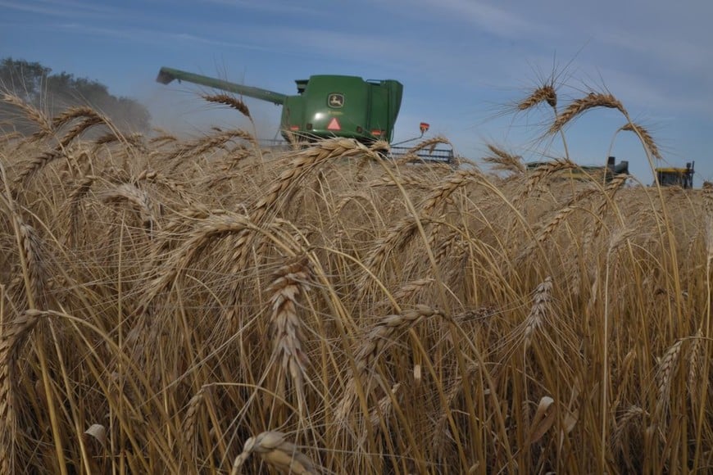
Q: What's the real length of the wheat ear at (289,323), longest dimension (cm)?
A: 9.5cm
